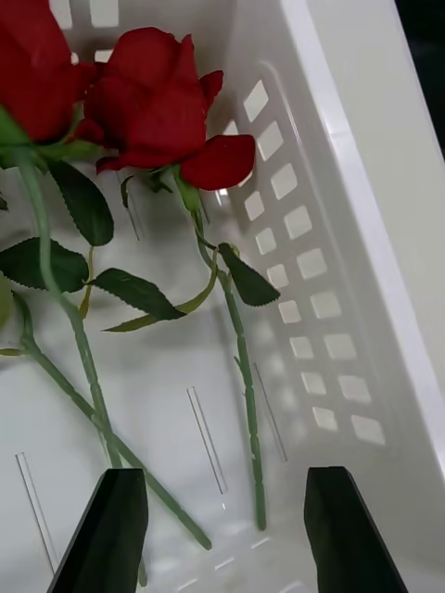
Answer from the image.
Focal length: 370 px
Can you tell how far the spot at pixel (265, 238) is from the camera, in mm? About 241 millimeters from the camera.
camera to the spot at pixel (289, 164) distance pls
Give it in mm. 201 millimeters or so.
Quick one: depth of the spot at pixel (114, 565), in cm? The depth is 8.0 centimeters.
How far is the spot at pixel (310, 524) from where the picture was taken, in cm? 11.1 centimeters from the camera.
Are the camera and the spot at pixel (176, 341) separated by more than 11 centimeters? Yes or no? Yes.
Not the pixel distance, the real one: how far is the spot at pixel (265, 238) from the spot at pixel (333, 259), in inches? Roughly 2.4 inches in a straight line.
